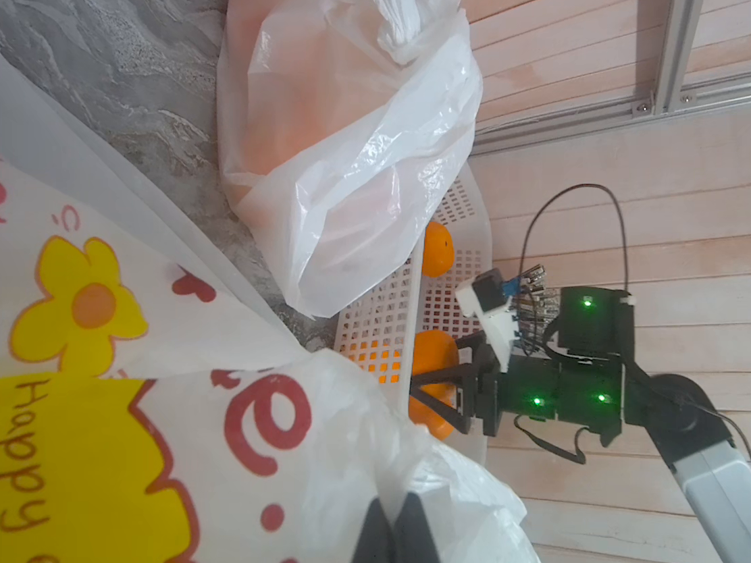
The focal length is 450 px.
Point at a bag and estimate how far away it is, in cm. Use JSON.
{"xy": [352, 87], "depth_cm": 29.3}
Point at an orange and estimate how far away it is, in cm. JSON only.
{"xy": [437, 258], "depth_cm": 61.3}
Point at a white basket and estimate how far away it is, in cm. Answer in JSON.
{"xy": [379, 326], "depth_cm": 40.8}
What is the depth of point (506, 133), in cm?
80.1
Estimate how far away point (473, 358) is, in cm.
47.6
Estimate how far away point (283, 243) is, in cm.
29.4
